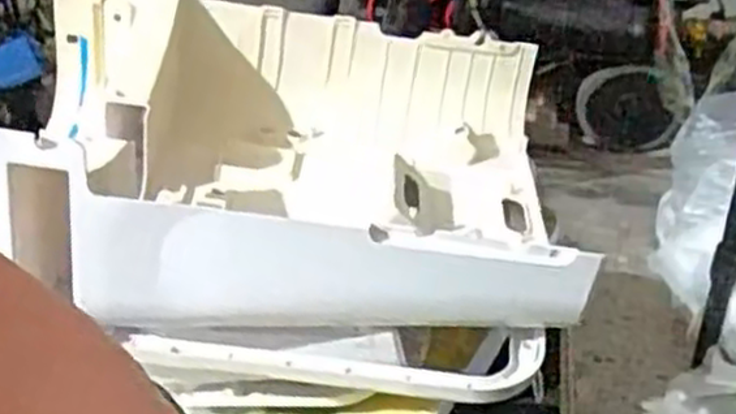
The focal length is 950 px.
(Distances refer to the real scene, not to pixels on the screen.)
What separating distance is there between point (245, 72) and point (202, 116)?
7.1 cm

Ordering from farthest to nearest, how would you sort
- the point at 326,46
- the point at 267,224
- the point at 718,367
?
the point at 326,46, the point at 718,367, the point at 267,224

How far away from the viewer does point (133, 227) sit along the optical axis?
69.5 cm

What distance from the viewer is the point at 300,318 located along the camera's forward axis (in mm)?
774

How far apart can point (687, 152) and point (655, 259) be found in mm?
169

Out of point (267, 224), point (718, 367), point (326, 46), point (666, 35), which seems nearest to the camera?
point (267, 224)

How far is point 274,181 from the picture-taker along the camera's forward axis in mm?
1003

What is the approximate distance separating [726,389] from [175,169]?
2.103 ft

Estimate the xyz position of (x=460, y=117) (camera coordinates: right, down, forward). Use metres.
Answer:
(0.100, -0.097, 1.047)

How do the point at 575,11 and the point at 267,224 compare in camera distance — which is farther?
the point at 575,11

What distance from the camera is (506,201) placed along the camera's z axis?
0.969 meters

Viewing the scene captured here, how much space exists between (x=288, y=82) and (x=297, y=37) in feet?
0.182

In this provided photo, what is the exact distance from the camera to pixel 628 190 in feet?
4.557

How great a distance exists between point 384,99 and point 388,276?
39.1cm

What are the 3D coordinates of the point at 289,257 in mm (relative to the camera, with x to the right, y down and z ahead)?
(-59, 38, 707)

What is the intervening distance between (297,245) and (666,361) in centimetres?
55.8

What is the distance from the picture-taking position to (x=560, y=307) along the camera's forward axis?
0.748 m

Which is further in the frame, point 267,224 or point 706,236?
point 706,236

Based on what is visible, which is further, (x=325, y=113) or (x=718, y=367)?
(x=325, y=113)

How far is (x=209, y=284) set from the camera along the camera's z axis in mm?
725

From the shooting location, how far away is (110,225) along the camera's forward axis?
699mm

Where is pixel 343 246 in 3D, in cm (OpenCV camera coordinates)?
(-1.9, 3.0, 70.7)

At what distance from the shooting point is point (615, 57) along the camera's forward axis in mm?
1321
